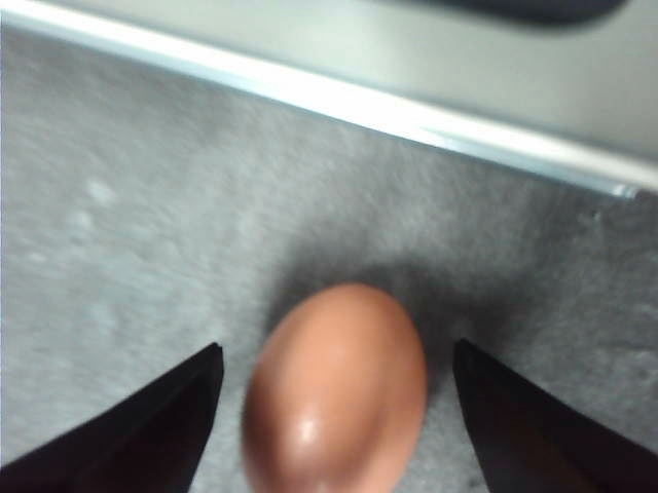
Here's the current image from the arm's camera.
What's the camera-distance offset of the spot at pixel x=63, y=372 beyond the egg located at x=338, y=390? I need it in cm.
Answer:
4.8 cm.
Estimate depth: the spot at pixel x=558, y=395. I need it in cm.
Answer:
12.7 cm.
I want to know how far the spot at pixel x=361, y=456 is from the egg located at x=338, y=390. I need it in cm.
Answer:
1.5 cm.
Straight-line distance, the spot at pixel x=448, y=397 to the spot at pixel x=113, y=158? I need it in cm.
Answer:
13.4 cm.
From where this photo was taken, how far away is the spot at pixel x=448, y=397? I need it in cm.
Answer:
13.2 cm.
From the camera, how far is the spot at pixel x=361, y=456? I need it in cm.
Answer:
10.2 cm.
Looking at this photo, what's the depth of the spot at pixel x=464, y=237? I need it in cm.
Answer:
13.8 cm.
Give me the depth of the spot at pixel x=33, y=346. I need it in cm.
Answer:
15.4 cm.
